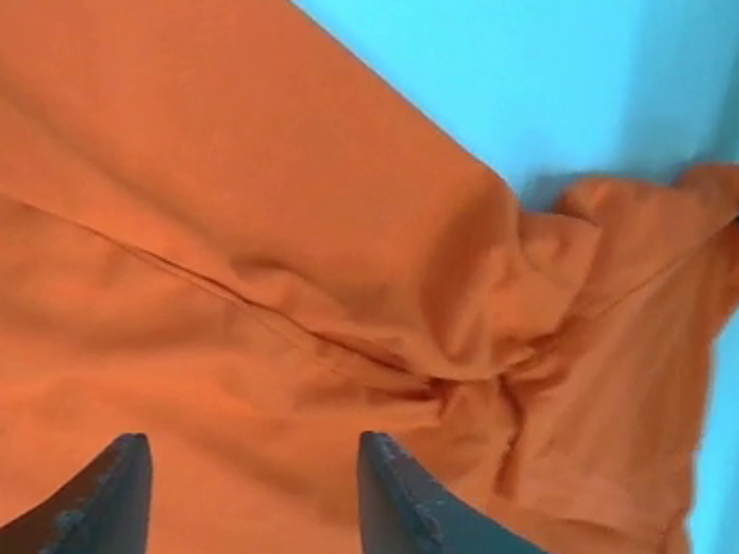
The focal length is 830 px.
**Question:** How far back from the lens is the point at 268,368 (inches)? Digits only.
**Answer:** 12.3

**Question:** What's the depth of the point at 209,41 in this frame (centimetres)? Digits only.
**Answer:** 27.1

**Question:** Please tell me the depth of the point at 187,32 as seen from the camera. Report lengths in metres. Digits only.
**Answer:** 0.266

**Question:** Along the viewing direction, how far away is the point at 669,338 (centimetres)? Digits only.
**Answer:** 46.9

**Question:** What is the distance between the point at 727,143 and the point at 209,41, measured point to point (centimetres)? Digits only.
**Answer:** 33.7

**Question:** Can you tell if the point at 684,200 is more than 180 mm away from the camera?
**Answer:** Yes

